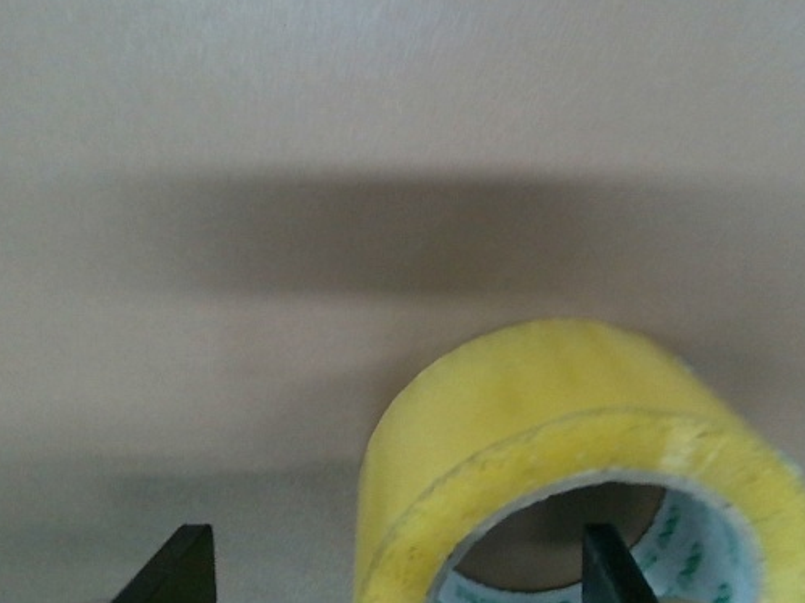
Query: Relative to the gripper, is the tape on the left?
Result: No.
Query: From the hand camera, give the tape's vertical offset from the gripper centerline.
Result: Up 4.5 cm.
